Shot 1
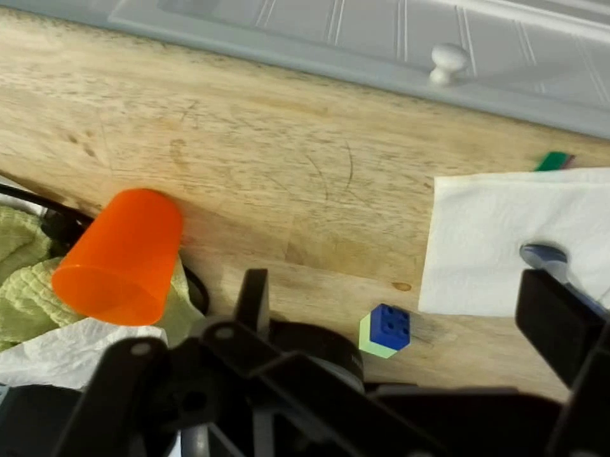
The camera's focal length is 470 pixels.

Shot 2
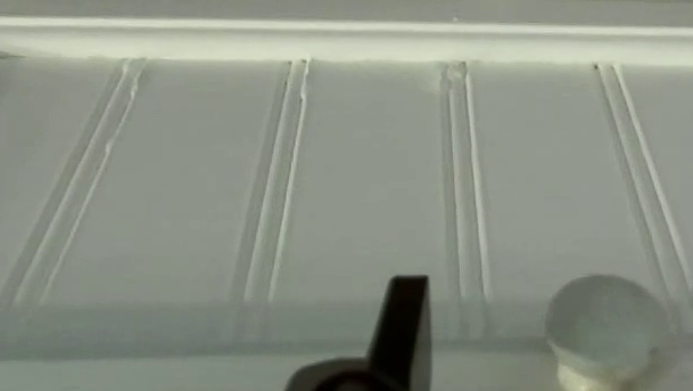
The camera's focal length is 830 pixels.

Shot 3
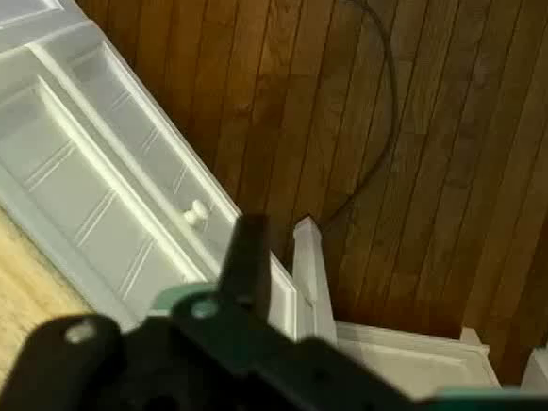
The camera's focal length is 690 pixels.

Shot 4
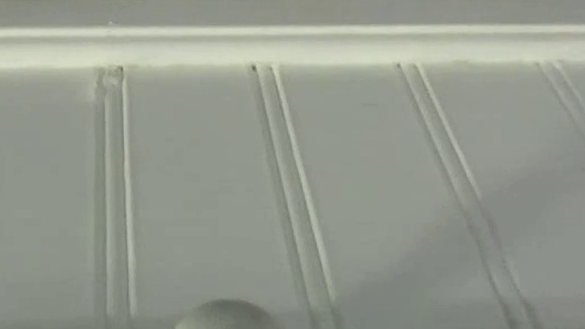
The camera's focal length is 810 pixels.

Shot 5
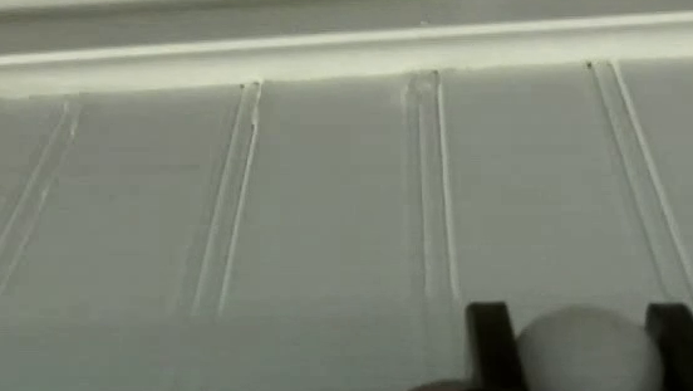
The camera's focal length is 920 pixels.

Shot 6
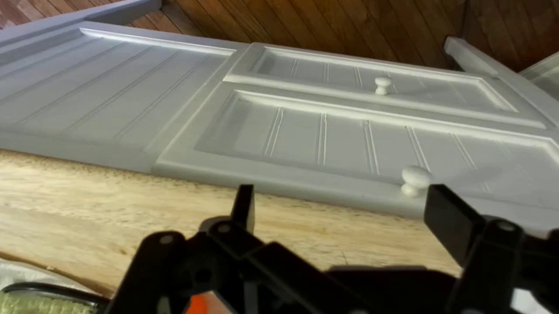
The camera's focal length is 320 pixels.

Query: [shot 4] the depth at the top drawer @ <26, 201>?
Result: Approx. 24.3 cm.
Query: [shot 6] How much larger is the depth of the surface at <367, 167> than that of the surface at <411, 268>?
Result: Approx. 23.2 cm.
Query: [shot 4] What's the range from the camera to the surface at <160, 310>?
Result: Approx. 21.7 cm.
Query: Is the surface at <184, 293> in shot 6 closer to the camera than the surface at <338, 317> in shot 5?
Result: Yes.
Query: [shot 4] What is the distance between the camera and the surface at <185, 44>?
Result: Approx. 30.5 cm.
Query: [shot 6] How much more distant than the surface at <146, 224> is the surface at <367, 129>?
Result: Approx. 13.5 cm.
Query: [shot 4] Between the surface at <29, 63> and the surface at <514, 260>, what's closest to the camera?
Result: The surface at <514, 260>.
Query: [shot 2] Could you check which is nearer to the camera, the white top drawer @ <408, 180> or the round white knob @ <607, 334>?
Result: The round white knob.
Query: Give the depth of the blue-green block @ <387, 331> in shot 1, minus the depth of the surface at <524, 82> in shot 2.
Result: 12.8 cm.
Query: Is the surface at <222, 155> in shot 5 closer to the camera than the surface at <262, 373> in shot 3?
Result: No.
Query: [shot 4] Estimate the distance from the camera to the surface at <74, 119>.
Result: Approx. 27.4 cm.
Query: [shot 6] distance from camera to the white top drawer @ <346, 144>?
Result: Approx. 36.3 cm.
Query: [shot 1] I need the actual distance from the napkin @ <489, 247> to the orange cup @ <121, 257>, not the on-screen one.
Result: Approx. 26.5 cm.
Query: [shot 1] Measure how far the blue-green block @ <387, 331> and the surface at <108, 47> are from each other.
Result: Approx. 31.1 cm.
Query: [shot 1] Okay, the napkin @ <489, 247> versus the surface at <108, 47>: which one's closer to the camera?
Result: The surface at <108, 47>.
